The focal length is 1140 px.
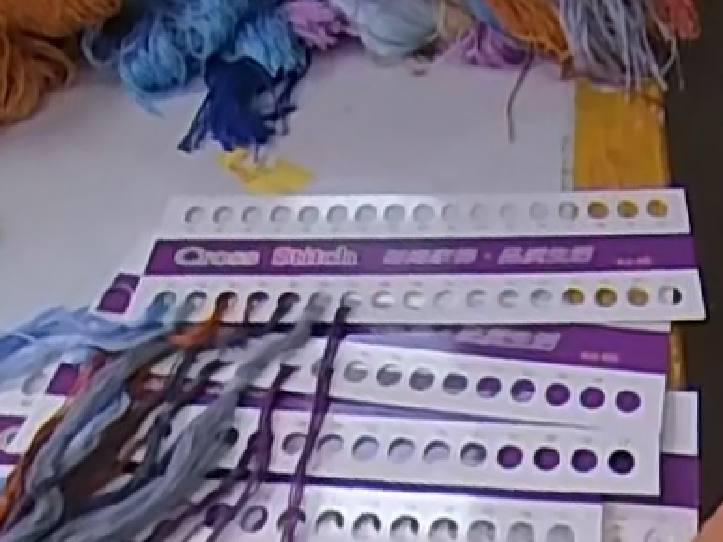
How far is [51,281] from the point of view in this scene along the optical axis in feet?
1.791

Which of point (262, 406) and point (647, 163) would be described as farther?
point (647, 163)

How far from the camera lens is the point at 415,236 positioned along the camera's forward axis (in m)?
0.524

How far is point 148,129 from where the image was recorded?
0.611 metres

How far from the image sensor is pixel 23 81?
0.628m

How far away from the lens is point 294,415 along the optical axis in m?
0.450

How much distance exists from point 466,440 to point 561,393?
44mm

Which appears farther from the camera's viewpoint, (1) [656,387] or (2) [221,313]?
(2) [221,313]

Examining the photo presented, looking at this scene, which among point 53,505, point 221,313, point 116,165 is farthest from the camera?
point 116,165

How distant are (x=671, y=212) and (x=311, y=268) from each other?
0.545 ft

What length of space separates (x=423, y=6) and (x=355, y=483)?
0.982 feet

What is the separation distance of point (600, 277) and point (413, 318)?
83mm

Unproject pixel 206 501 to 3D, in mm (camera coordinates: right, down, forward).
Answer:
(-55, 82, 427)

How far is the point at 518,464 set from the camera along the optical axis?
1.371 feet

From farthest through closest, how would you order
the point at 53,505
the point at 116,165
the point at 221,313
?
the point at 116,165, the point at 221,313, the point at 53,505

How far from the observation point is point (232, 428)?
17.67 inches

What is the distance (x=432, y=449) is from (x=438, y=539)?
1.47 inches

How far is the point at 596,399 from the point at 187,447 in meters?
0.154

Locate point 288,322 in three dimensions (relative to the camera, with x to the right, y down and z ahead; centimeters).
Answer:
(-3.0, 2.1, 48.8)

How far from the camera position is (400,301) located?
493 mm

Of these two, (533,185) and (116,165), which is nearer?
(533,185)

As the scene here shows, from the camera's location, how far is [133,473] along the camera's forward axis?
437 millimetres

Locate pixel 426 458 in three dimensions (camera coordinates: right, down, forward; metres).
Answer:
(0.024, 0.068, 0.425)
